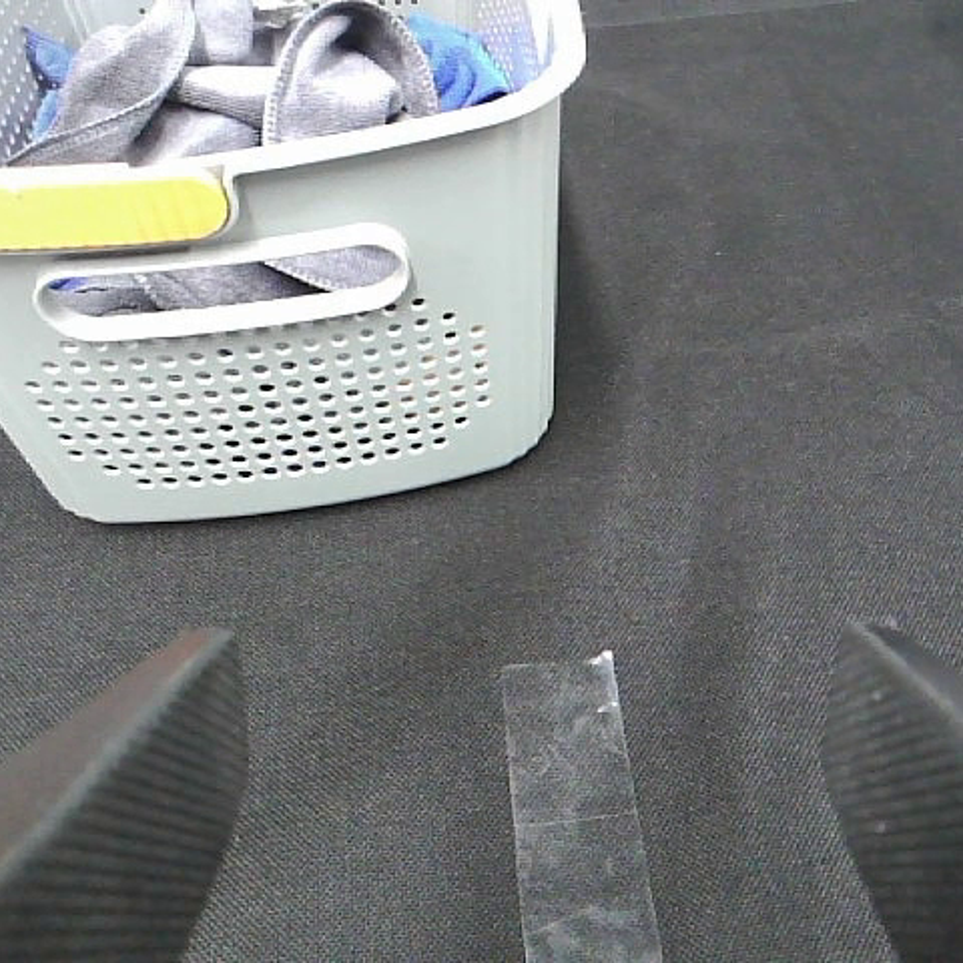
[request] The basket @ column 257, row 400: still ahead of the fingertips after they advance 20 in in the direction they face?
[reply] No.
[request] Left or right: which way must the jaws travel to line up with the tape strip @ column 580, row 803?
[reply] Right.
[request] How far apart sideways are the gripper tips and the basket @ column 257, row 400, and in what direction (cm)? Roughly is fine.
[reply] Left 10 cm.
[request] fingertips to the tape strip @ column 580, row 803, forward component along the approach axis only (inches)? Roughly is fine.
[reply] Roughly 7 in.
